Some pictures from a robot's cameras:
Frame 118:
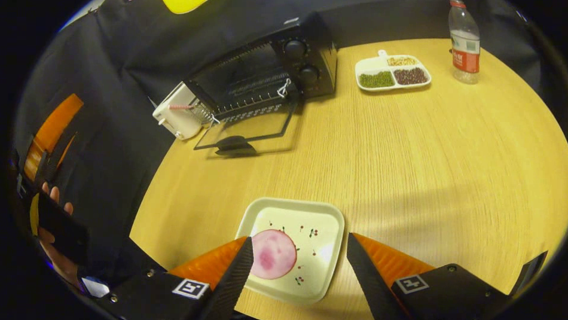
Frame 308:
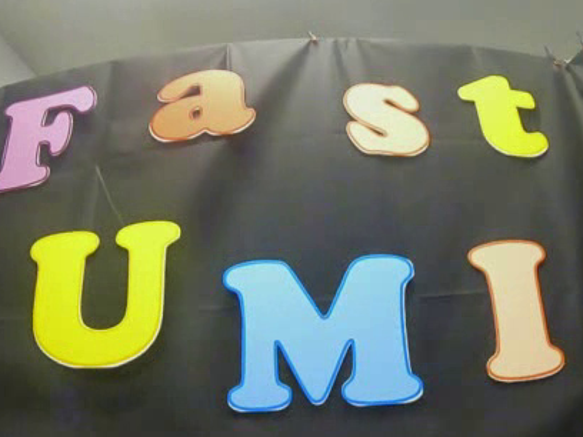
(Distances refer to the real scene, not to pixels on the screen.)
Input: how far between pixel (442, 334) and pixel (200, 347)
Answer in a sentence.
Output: In the real scene, pixel (442, 334) and pixel (200, 347) are separated by 365 millimeters, point to point.
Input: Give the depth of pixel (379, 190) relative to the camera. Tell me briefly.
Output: Measured from the camera, pixel (379, 190) is 744 millimeters away.
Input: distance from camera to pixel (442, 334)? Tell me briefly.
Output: The camera sees pixel (442, 334) at a depth of 644 millimeters.
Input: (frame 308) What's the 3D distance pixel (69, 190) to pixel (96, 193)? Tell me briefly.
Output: From pixel (69, 190) to pixel (96, 193) it is 59 millimeters.
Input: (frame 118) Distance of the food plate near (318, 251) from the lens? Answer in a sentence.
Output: The camera sees the food plate near (318, 251) at a depth of 194 millimeters.
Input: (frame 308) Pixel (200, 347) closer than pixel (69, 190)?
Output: yes
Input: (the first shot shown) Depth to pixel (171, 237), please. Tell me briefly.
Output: Measured from the camera, pixel (171, 237) is 329 millimeters away.
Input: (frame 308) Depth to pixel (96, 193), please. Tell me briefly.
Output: Pixel (96, 193) appears at a camera distance of 756 millimeters.
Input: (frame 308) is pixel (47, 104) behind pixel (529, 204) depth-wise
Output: yes
